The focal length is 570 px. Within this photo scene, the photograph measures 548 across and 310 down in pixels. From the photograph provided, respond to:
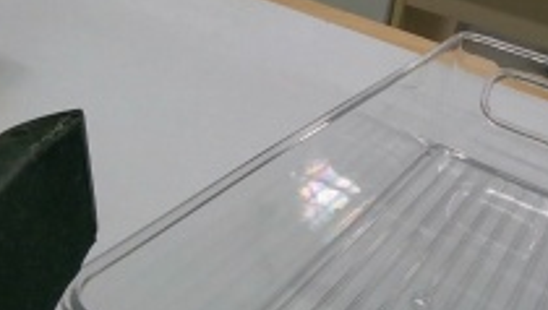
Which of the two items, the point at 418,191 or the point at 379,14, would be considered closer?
the point at 418,191

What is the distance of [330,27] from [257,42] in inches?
3.21

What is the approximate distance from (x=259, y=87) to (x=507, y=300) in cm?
20.8

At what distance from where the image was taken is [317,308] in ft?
0.735

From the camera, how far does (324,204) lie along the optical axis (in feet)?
0.779

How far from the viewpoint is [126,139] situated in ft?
1.018

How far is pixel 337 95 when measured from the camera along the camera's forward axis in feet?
1.256

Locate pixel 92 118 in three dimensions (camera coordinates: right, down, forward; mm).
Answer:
(-102, -21, 326)

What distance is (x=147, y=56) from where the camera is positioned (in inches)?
15.78

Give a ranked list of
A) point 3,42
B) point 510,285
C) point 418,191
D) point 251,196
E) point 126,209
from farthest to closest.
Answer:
point 3,42 → point 418,191 → point 126,209 → point 510,285 → point 251,196

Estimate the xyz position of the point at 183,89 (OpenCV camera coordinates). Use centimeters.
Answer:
(-5.7, -4.2, 36.4)

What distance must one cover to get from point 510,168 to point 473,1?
1.241 meters

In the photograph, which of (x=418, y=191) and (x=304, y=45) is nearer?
(x=418, y=191)

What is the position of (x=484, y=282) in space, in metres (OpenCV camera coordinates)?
(0.090, 0.054, 0.243)

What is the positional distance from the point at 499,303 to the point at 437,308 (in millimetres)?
28

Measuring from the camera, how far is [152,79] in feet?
1.219

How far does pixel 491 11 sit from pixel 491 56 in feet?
4.059

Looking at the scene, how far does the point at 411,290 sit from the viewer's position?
236 mm

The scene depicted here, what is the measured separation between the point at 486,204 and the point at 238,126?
0.471ft

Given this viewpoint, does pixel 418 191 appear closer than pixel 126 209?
No

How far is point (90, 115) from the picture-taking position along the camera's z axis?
1.073 feet

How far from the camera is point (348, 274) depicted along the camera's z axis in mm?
240

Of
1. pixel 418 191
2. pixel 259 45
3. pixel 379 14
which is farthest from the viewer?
pixel 379 14
